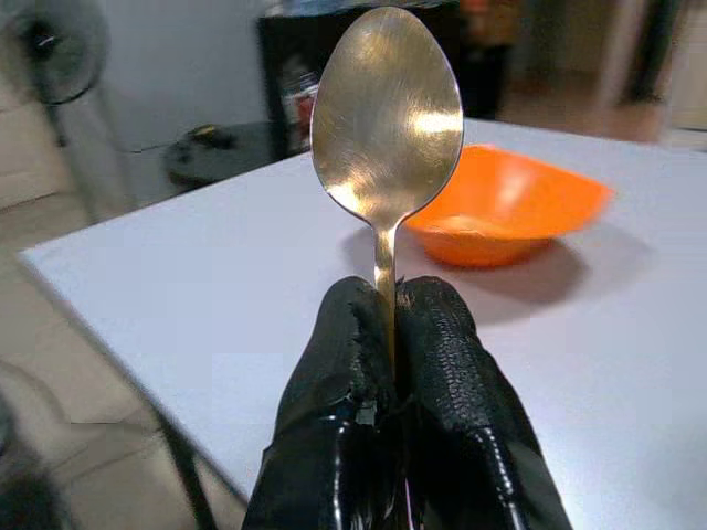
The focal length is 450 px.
What's the distance from my viewpoint to pixel [569, 266]? Don't use digits.
=> thirty-six centimetres
Which of pixel [516, 268] and pixel [351, 349] is the camera farther from?
=> pixel [516, 268]
Where along the depth axis is pixel [573, 243], counting from the camera? Don't use digits.
=> forty centimetres
Is pixel [641, 254] at less than 70 centimetres from the camera?
=> yes
Pixel [115, 322] and pixel [232, 416]: which of them is farther from the lens?
=> pixel [115, 322]
Measure how far pixel [516, 268] and pixel [569, 266] are from each other. Don't use digits.
=> four centimetres
